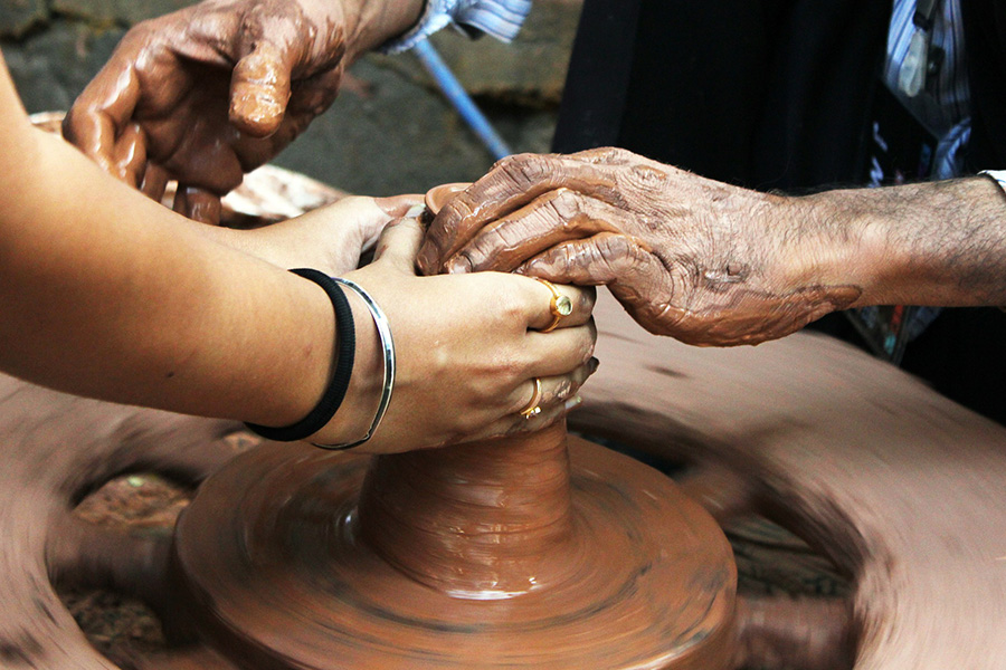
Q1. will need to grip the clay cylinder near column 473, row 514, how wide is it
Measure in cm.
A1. 9.4

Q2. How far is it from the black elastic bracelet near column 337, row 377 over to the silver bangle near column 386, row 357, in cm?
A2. 2.1

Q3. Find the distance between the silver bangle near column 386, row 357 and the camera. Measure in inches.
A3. 22.1

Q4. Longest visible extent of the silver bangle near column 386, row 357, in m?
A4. 0.057

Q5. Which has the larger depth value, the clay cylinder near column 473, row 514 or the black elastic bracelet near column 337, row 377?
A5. clay cylinder

